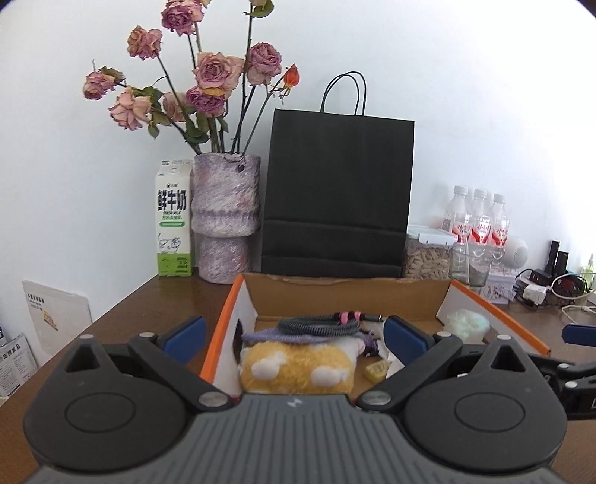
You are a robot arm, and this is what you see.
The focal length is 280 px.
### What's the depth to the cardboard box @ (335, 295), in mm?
Close to 382 millimeters.

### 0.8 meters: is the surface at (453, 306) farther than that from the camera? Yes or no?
no

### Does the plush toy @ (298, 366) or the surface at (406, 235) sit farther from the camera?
My answer is the surface at (406, 235).

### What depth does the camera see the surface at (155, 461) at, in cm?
Approximately 3.5 centimeters.

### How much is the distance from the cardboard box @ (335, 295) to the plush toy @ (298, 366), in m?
The distance is about 0.180 meters.

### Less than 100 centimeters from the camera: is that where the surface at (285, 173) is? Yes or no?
yes

